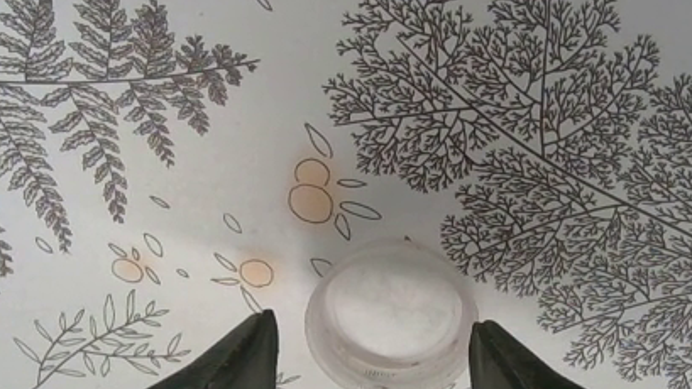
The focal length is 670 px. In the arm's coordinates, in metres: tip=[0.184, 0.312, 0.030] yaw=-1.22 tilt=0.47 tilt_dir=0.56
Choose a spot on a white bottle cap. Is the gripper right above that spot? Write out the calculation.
White bottle cap: at (391, 322)
Going straight down, the gripper lands at: (382, 290)
Error right in the picture ≈ 0.002 m
Error up in the picture ≈ -0.009 m
Picture right, in the arm's axes = (cos(yaw), sin(yaw)) = (cos(-1.22), sin(-1.22)) = (0.344, -0.939)
Picture up, in the arm's axes = (-sin(yaw), cos(yaw)) = (0.939, 0.344)
Move = error right · picture right + error up · picture up = 0.002 · (0.344, -0.939) + (-0.009) · (0.939, 0.344) = (-0.008, -0.005) m
New position = tip + move = (0.184, 0.312) + (-0.008, -0.005) = (0.176, 0.307) m
Distance to move = √((-0.008)² + (-0.005)²) = 0.009 m
Lined up (within 0.02 m)? 0.009 < 0.02, so yes
